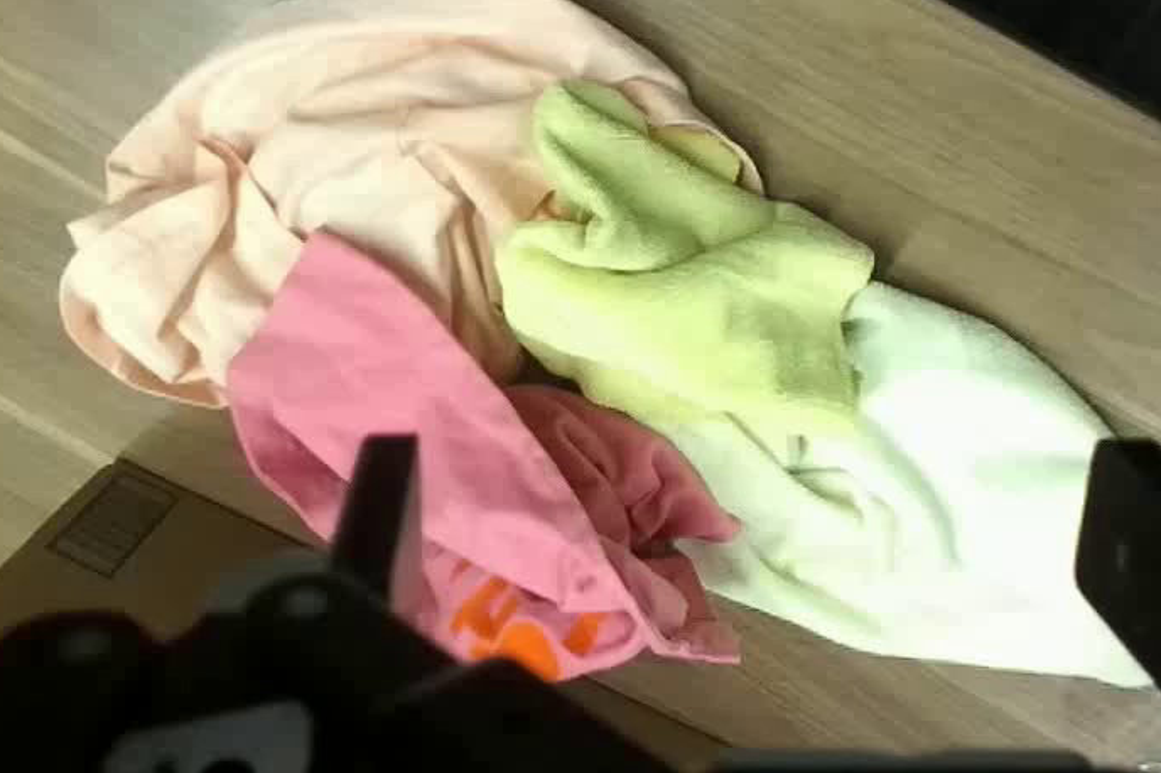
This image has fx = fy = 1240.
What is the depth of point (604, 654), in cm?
55.6
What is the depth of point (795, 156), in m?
0.538
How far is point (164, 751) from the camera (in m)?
0.109
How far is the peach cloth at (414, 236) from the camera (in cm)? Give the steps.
Real size ≈ 19.6 cm
Edges: (236, 33), (520, 357)
Size in the image = sqrt((520 - 236)^2 + (357 - 33)^2) = 431 px
Distance from the camera = focal length * real size / size in the image = 1240 * 19.6 / 431 = 56.4 cm
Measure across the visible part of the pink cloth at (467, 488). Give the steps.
Real size ≈ 27.4 cm
Edges: (242, 349), (736, 656)
Size in the image = sqrt((736 - 242)^2 + (656 - 349)^2) = 582 px
